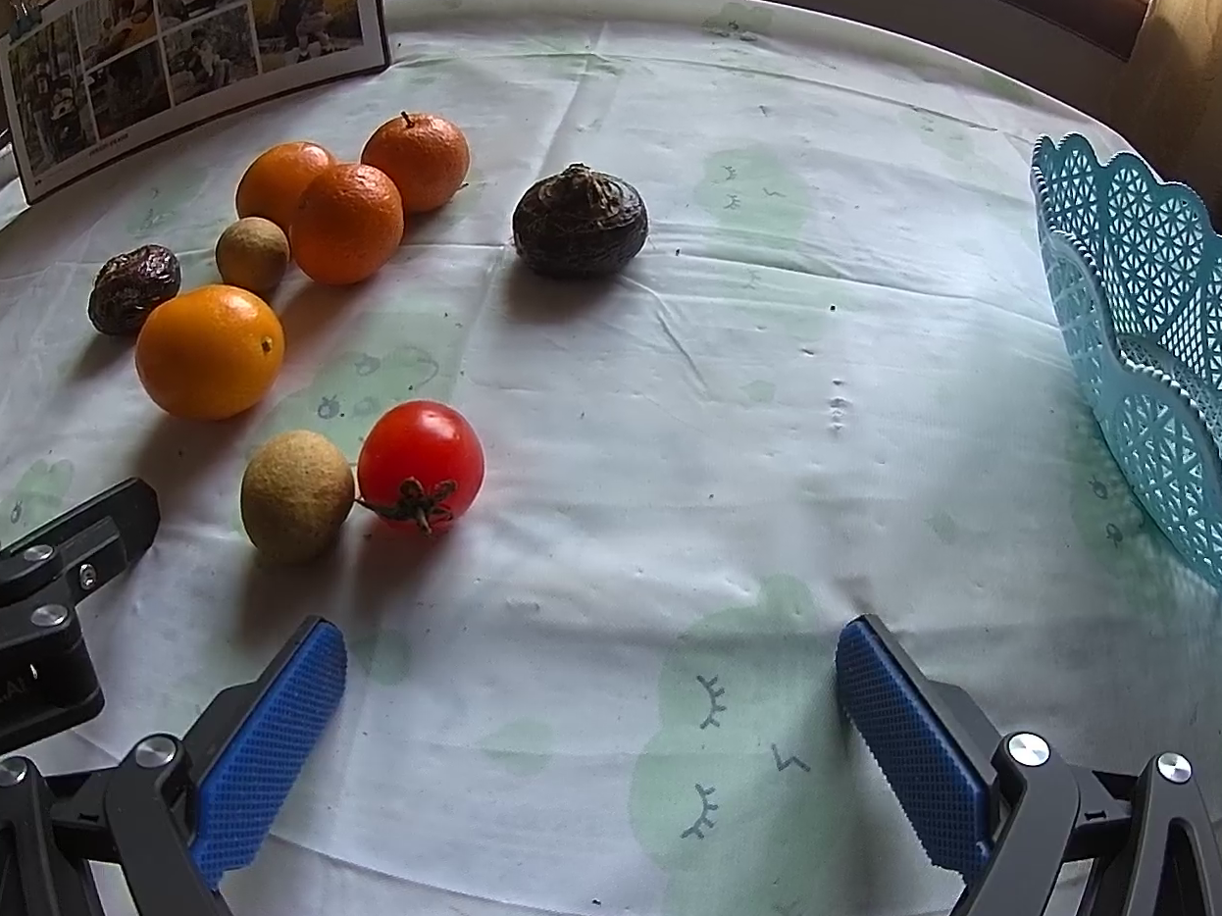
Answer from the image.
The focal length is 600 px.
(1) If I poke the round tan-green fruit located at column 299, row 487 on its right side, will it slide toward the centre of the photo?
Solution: no
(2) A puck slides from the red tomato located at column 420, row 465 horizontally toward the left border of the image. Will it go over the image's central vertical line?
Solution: no
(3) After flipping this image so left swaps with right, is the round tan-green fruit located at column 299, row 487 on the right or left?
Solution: right
